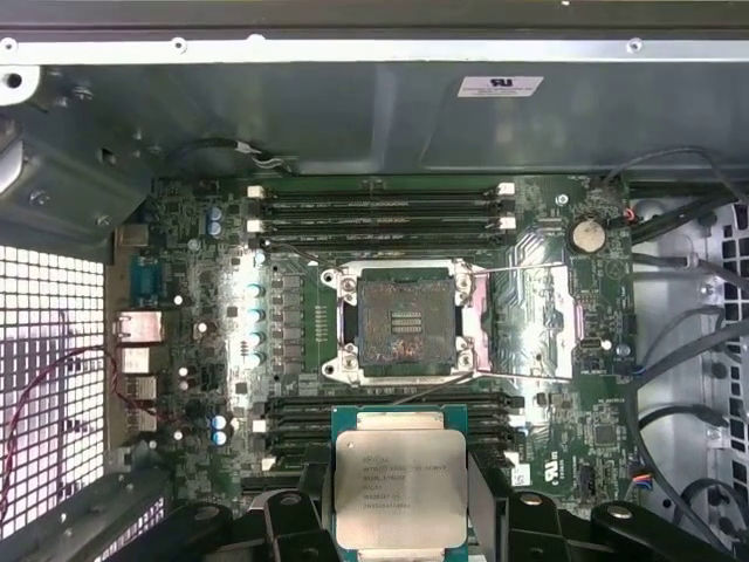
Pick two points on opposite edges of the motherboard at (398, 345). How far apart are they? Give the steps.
Real span ≈ 30.5 cm
Edge pixels: (122, 345), (633, 345)
Span in pixels = 633 − 122 = 511 px
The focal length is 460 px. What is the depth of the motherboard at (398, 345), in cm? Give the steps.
Distance from the camera = focal length × real span ÷ span in pixels = 460 × 30.5 ÷ 511 = 27.5 cm
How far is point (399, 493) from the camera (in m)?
0.145
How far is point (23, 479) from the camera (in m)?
0.182
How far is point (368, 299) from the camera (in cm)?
28.3
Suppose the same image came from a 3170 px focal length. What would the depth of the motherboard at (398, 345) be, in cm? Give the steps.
Distance from the camera = focal length × real span ÷ span in pixels = 3170 × 30.5 ÷ 511 = 189.2 cm
